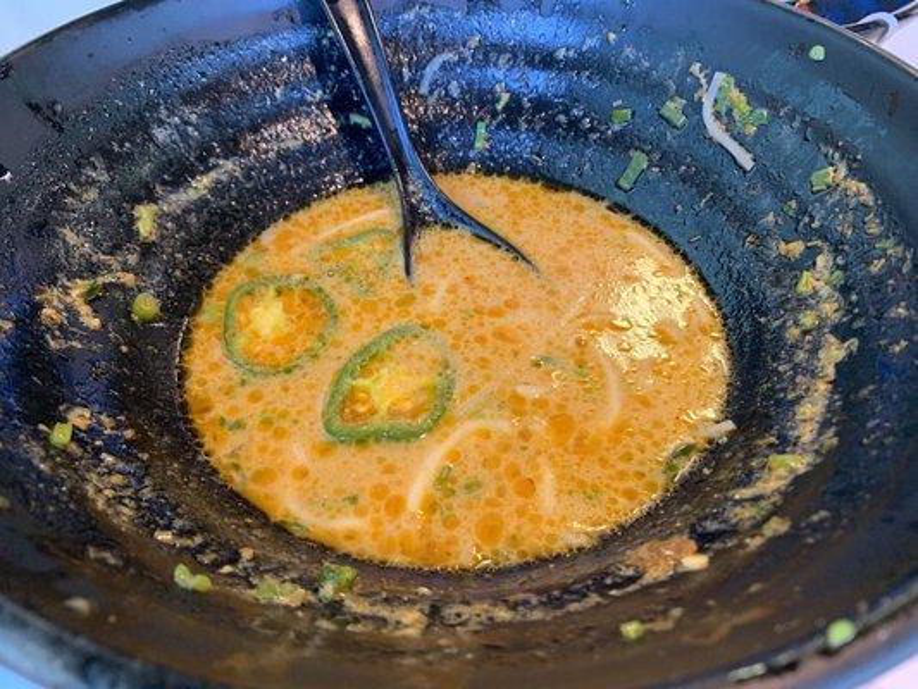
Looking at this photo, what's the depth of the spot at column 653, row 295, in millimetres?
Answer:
269 millimetres.
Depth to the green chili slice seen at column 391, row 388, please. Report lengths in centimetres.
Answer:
25.3 centimetres or so.
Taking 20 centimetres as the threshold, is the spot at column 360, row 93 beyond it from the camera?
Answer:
Yes
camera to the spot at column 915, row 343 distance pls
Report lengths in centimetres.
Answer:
That's 21.4 centimetres.
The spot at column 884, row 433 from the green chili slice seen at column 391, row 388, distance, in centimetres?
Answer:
About 9.6 centimetres.
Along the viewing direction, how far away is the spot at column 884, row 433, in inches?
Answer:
Looks like 8.0 inches.
